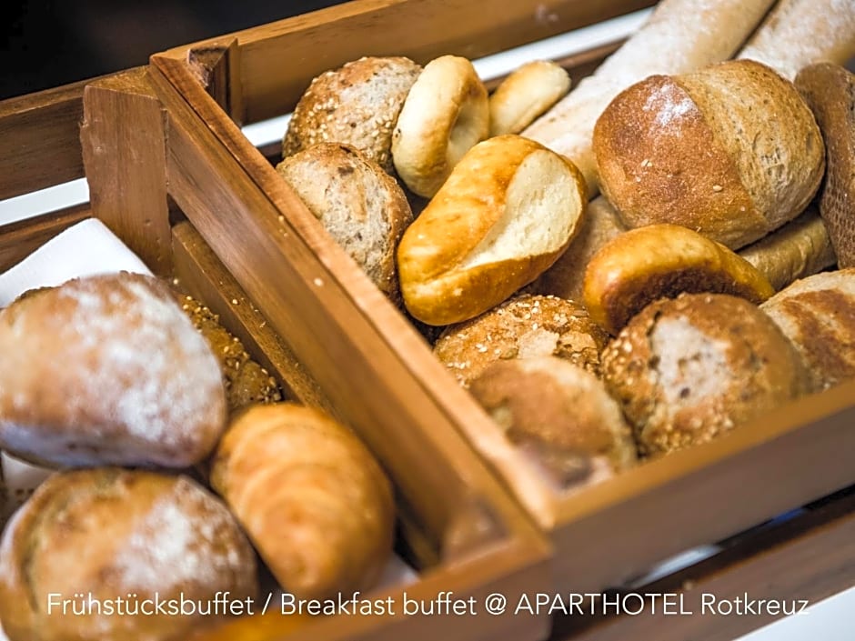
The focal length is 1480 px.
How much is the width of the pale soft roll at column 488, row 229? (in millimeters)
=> 60 mm.
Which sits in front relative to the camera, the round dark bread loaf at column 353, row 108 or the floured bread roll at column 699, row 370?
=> The floured bread roll.
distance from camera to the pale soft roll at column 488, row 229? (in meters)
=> 0.670 m.
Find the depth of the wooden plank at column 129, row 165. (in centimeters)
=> 72.2 cm.
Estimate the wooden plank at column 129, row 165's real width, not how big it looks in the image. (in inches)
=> 1.5 in.
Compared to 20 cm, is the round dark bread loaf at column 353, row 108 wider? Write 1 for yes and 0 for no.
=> 0
